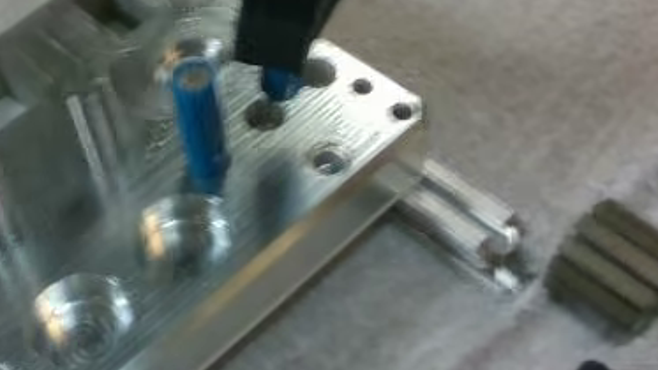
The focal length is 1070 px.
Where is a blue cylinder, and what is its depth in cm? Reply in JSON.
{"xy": [194, 76], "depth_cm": 38.8}
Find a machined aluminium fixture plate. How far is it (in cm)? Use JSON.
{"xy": [9, 277], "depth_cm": 40.6}
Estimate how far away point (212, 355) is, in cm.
40.7
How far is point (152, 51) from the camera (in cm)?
45.7
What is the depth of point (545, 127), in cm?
47.2
